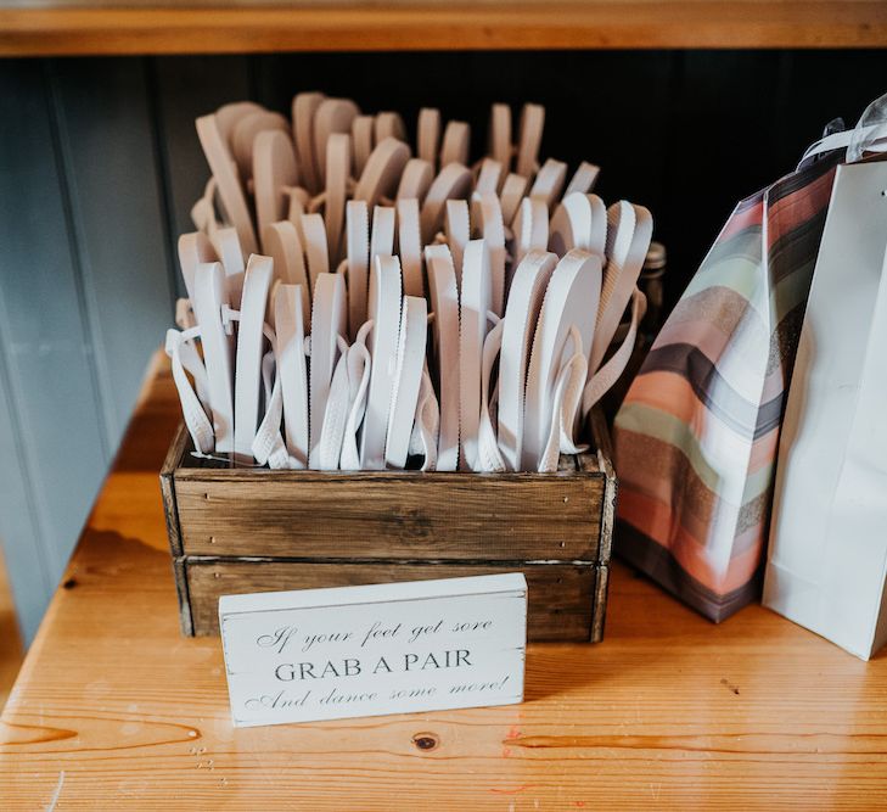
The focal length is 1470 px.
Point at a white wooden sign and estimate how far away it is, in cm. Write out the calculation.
Pixel: (375, 648)
Opposite edges: (226, 662), (526, 636)
Size in the image = √((526 − 226)² + (662 − 636)²) = 301 px
True size ≈ 19.9 cm
Distance = focal length × true size / size in the image = 1470 × 19.9 / 301 = 97.2 cm
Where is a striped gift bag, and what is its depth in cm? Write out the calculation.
Pixel: (720, 402)
Opposite edges: (669, 588), (782, 179)
Size in the image = √((782 − 669)² + (588 − 179)²) = 424 px
True size ≈ 29.8 cm
Distance = focal length × true size / size in the image = 1470 × 29.8 / 424 = 103.3 cm
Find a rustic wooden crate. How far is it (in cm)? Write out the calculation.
Pixel: (394, 532)
Opposite edges: (168, 528), (610, 536)
Size in the image = √((610 − 168)² + (536 − 528)²) = 442 px
True size ≈ 30.0 cm
Distance = focal length × true size / size in the image = 1470 × 30.0 / 442 = 99.8 cm
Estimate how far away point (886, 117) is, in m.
0.94
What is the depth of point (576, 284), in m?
0.95
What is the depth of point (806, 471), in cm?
102.5
